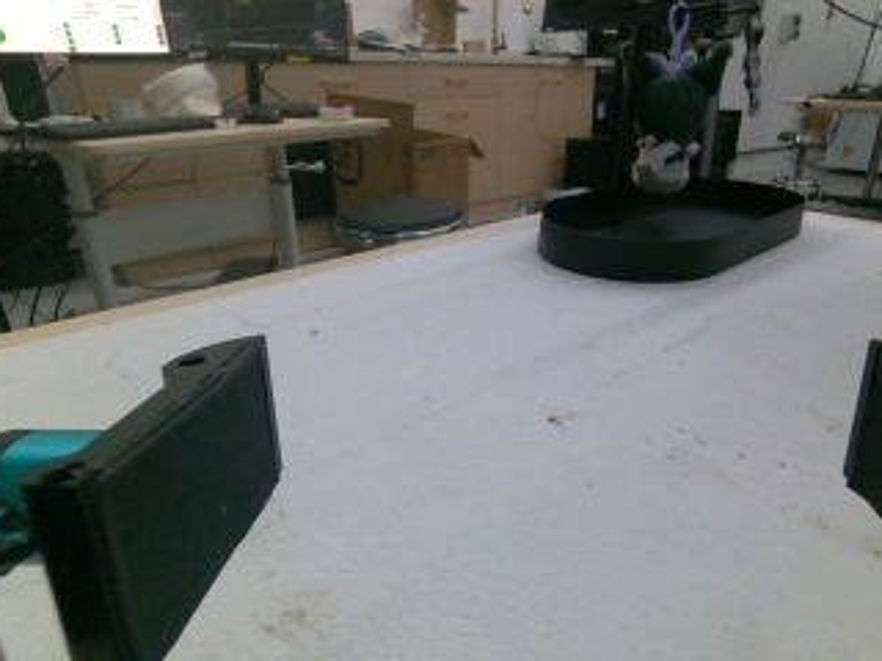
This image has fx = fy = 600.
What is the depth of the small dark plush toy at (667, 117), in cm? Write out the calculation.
Physical size ≈ 12.1 cm
Endpoints: (643, 187), (690, 52)
Size in pixels = √((690 - 643)² + (187 - 52)²) = 143 px
Distance = focal length × physical size / size in pixels = 600 × 12.1 / 143 = 50.8 cm
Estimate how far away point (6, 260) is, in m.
2.12
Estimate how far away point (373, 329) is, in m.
0.34
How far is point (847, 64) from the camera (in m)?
4.01
